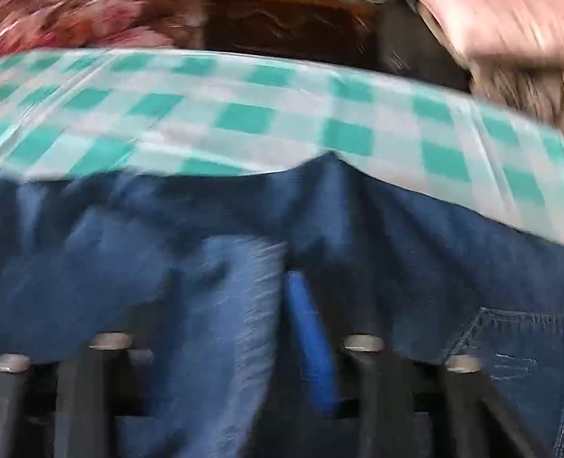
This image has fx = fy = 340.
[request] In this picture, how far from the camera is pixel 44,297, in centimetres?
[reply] 19.2
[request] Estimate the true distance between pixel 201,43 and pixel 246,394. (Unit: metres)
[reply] 1.116
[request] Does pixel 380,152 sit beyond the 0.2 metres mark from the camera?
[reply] yes
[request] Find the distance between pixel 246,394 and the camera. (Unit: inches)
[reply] 6.7
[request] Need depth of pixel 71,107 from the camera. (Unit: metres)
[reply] 0.363
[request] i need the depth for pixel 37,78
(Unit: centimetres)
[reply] 43.1
